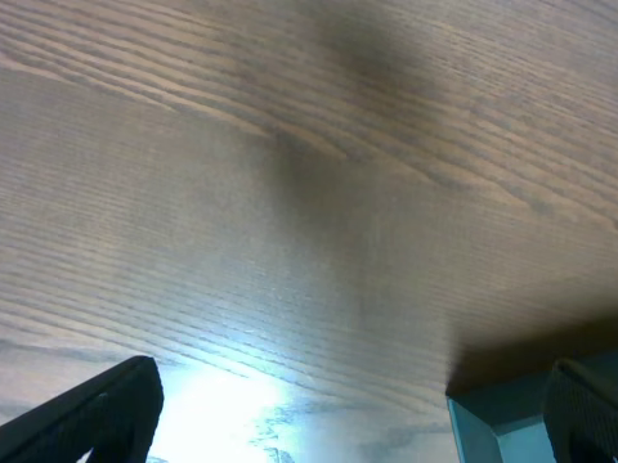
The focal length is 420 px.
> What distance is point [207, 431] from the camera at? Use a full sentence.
Point [207, 431] is at a depth of 12.2 inches.
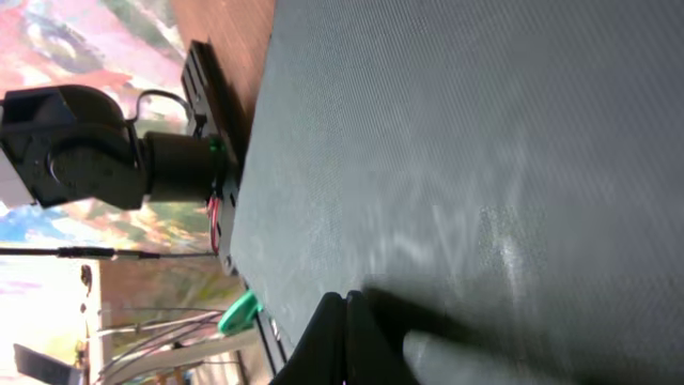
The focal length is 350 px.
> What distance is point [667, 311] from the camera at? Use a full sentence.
Point [667, 311] is at a depth of 2.1 inches.
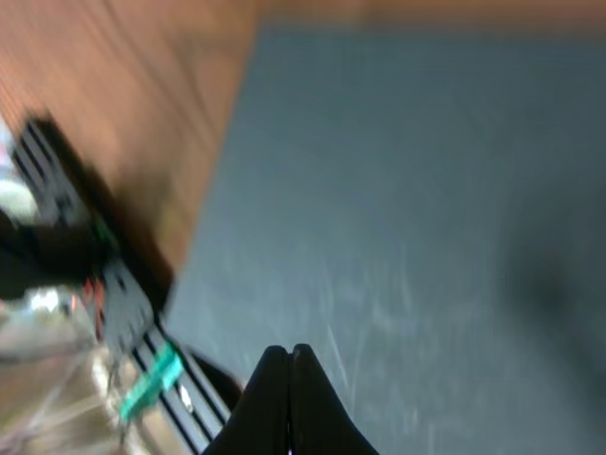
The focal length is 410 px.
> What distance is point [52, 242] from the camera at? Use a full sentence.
Point [52, 242] is at a depth of 12.9 inches.
